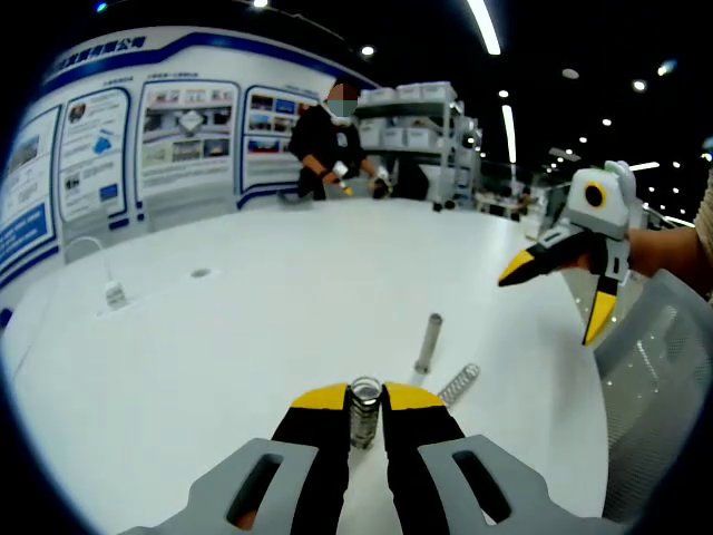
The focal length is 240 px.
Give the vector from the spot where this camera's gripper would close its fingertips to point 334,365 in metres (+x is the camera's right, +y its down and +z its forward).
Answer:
(-0.026, 0.024, 0.084)

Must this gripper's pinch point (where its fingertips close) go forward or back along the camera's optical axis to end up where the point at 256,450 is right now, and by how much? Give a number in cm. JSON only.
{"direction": "back", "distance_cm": 6.8}

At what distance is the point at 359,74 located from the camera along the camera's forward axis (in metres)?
2.463

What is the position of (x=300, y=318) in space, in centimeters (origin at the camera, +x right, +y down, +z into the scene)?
(-6.8, 5.3, 26.3)

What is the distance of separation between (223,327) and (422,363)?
0.213 m

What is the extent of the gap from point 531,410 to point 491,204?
209.66 inches

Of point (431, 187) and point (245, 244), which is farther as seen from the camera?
point (431, 187)

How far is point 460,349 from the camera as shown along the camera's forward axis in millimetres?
222

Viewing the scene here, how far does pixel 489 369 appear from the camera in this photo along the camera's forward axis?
19.2cm

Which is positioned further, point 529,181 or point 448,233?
point 529,181

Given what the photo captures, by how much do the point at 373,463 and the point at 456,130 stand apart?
3.085 m

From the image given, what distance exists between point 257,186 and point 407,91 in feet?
6.153

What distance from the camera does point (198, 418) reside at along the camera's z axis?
12.2 centimetres

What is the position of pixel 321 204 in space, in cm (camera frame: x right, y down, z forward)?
(-19.7, -35.1, 117.7)

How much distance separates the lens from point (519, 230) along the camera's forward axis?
38.04 inches

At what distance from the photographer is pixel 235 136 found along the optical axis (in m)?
1.651

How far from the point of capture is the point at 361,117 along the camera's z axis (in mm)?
2756

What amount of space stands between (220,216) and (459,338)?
989 mm

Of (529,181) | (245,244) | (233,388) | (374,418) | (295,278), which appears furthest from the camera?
(529,181)

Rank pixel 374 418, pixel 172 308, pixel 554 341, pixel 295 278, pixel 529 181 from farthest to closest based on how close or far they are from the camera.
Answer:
1. pixel 529 181
2. pixel 295 278
3. pixel 172 308
4. pixel 554 341
5. pixel 374 418

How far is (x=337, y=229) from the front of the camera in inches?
26.26

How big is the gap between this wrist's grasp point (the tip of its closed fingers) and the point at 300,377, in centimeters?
9.1

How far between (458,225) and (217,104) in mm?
2107

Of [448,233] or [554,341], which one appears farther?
[448,233]

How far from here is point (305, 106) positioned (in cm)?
209.2

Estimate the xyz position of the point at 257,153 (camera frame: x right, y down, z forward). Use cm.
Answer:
(-96.7, -113.4, 189.9)

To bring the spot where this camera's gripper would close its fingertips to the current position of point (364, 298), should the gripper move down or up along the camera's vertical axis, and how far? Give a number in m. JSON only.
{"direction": "up", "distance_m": 0.024}
